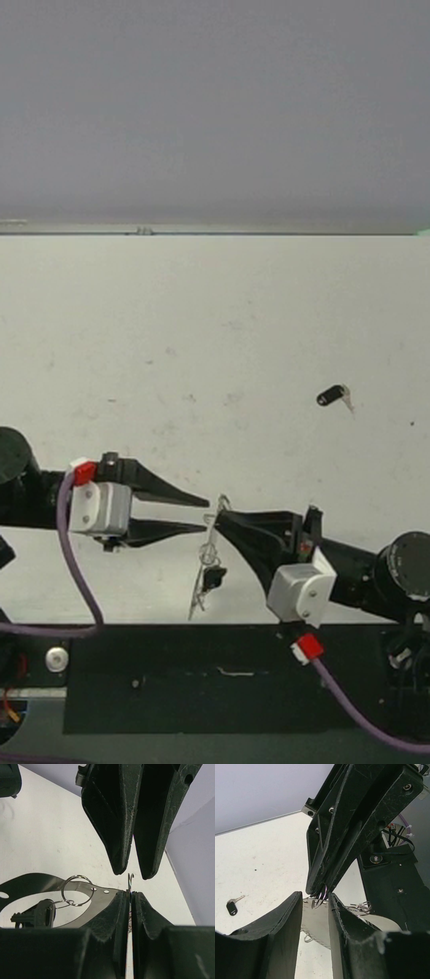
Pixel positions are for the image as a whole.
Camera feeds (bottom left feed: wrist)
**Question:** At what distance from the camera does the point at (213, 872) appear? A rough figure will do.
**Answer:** That's 76 cm.

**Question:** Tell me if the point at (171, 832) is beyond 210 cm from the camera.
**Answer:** No

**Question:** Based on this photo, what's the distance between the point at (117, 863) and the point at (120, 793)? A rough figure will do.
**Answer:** Around 5 cm.

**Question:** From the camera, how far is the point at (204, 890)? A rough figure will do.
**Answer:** Somewhere near 78 cm.

